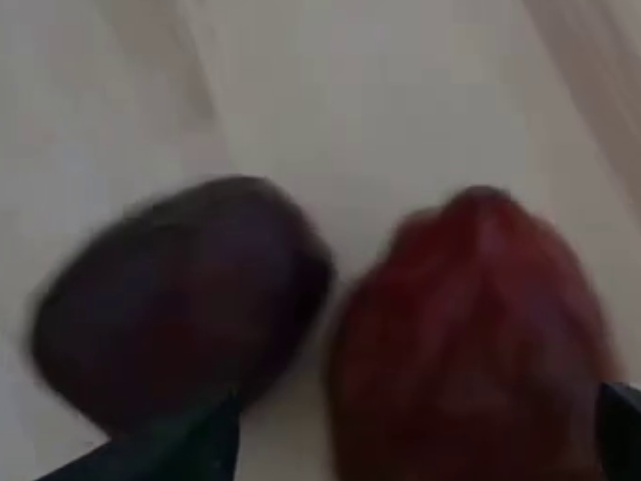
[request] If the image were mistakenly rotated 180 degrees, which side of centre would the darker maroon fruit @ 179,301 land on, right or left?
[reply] Right.
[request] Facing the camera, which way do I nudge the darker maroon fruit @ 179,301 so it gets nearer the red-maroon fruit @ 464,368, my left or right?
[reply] Left.
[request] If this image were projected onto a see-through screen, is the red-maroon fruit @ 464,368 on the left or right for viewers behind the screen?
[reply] Left.
